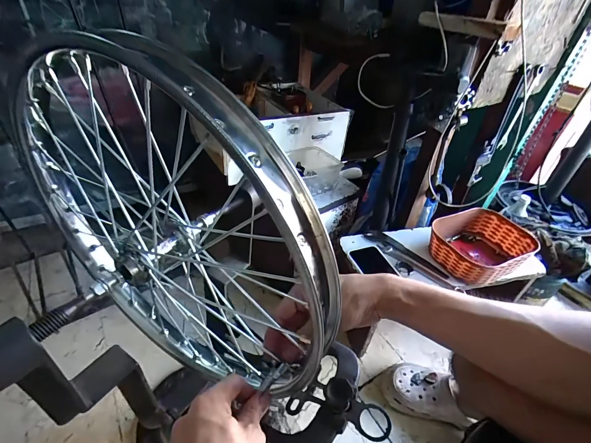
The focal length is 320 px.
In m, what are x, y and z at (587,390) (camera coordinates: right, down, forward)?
(0.236, 0.137, 0.255)

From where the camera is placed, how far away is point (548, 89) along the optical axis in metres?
0.71

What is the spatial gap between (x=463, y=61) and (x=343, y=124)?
33.0cm

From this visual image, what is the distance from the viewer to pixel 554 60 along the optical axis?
65.5cm

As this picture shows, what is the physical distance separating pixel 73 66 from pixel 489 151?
770mm

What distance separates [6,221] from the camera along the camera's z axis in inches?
32.04

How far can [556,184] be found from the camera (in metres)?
1.12

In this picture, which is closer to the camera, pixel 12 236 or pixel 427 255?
pixel 427 255

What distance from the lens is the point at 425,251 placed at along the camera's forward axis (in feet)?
2.41

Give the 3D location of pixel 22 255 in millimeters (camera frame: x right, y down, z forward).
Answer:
(-734, 91, 848)

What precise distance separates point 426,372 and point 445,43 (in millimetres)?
660

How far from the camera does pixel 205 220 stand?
40.1 cm

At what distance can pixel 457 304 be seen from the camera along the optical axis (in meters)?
0.31

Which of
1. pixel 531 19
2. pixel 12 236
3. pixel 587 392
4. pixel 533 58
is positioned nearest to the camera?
pixel 587 392

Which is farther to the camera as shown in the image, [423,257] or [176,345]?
[423,257]

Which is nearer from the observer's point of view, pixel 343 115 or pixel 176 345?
pixel 176 345

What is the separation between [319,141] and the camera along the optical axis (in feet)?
2.73

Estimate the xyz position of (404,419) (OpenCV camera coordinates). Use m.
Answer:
(0.233, 0.421, 0.671)

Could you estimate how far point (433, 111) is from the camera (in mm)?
643

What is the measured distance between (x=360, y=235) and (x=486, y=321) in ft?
1.55

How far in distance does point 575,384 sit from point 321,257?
23.3 cm

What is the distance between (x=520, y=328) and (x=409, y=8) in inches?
30.19

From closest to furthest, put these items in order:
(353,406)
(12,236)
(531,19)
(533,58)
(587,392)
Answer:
(587,392) < (353,406) < (531,19) < (533,58) < (12,236)
